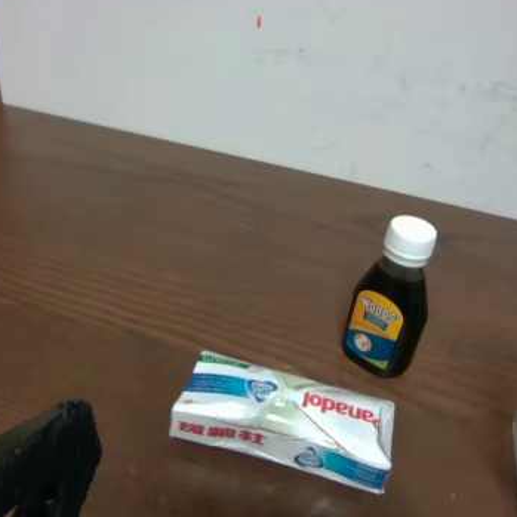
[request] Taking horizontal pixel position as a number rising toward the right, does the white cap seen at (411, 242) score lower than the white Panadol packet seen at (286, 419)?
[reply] no
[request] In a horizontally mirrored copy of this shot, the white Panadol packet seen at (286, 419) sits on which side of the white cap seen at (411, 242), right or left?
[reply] right
